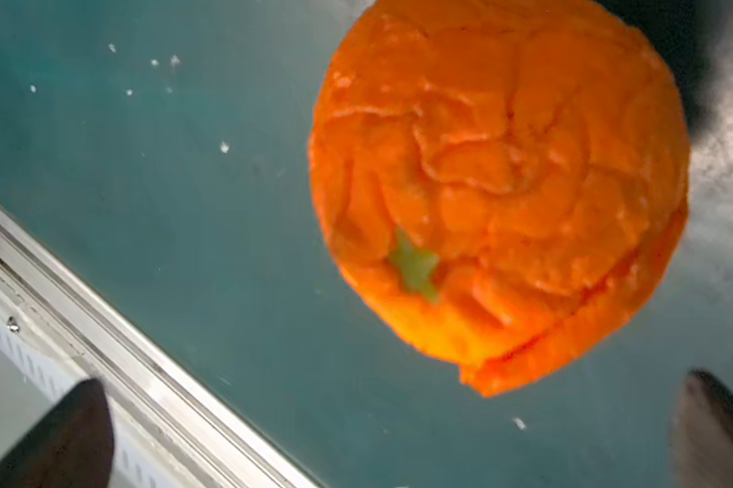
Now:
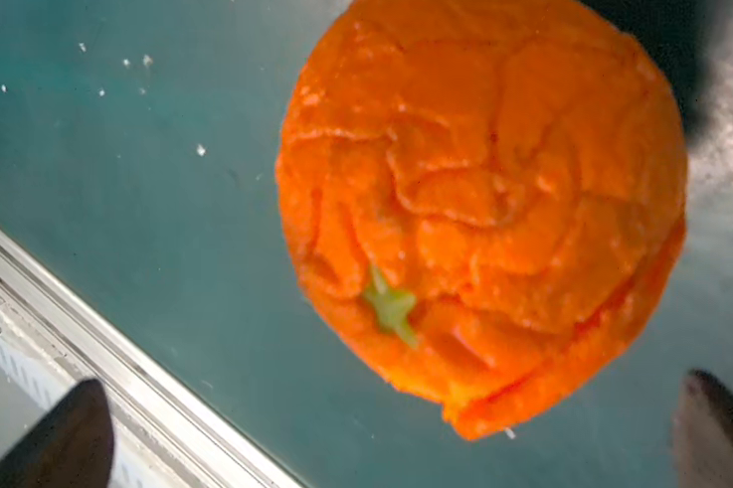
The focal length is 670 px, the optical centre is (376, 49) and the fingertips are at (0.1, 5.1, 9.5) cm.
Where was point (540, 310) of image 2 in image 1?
[551, 273]
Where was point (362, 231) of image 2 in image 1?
[390, 197]
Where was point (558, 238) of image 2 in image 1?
[568, 206]
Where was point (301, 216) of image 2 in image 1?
[333, 185]
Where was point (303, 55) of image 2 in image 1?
[331, 47]
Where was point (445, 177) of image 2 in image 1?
[466, 149]
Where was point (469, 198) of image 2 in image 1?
[488, 168]
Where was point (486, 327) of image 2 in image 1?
[503, 287]
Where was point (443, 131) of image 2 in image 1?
[465, 107]
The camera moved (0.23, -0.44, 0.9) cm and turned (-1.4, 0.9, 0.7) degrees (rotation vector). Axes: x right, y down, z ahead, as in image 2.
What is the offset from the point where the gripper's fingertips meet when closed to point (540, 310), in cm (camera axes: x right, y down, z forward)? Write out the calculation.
Match in image 1: (551, 273)
Lens distortion: small
Without the rotation = (551, 273) rotated by (1.4, -0.9, -0.7) degrees = (541, 252)
Disparity in y = 252 − 310 = -58 px
Pixels from centre = 252 − 49 = 203 px
Depth = (focal length × move down − pixels from centre × move ahead) / disparity = (670 × (-0.44) − 203 × 0.9) / (-58) = (-294.8 − 182.7) / (-58) = -477.5 / (-58) = 8.2 cm
Right of the camera ≈ 2.0 cm
Down from the camera ≈ 3.0 cm
From the fingertips = (right, down, depth) − fingertips = (2.0, 3.0, 8.2) − (0.1, 5.1, 9.5) = (1.9, -2.1, -1.3) cm
Between the fingers? no
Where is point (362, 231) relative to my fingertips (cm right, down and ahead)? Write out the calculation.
Match in image 1: (390, 197)
Lens distortion: small
Without the rotation = (390, 197) rotated by (1.4, -0.9, -0.7) degrees = (381, 180)
Disparity in y = 180 − 231 = -51 px
Pixels from centre = 180 − 49 = 131 px
Depth = (focal length × move down − pixels from centre × move ahead) / disparity = (670 × (-0.44) − 131 × 0.9) / (-51) = (-294.8 − 117.9) / (-51) = -412.7 / (-51) = 8.1 cm
Right of the camera = (x − centre x) × depth / focal length = (362 − 376) × 8.1 / 670 = -0.2 cm
Down from the camera = (y − centre y) × depth / focal length = (231 − 49) × 8.1 / 670 = 2.2 cm
From the fingertips = (right, down, depth) − fingertips = (-0.2, 2.2, 8.1) − (0.1, 5.1, 9.5) = (-0.3, -2.9, -1.4) cm
Between the fingers? no
